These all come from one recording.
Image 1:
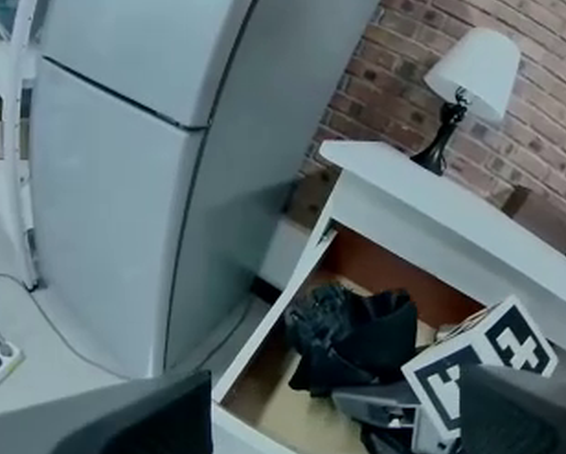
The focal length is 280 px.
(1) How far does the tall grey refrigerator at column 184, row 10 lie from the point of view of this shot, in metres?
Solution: 0.303 metres.
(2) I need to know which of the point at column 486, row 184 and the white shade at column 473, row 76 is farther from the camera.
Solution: The point at column 486, row 184.
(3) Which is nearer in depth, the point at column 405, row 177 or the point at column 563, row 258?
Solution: The point at column 405, row 177.
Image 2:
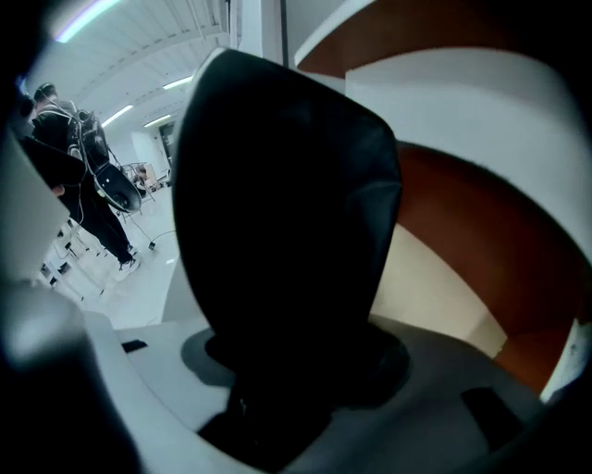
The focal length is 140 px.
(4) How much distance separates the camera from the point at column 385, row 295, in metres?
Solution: 0.153 metres.
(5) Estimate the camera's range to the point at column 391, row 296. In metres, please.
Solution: 0.148 metres.
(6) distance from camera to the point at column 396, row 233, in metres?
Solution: 0.195 metres.
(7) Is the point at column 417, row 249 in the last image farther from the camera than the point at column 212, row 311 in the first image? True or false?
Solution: False.
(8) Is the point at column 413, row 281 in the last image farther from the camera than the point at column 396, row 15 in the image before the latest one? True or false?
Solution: False.
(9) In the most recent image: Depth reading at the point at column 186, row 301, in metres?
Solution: 0.128 metres.
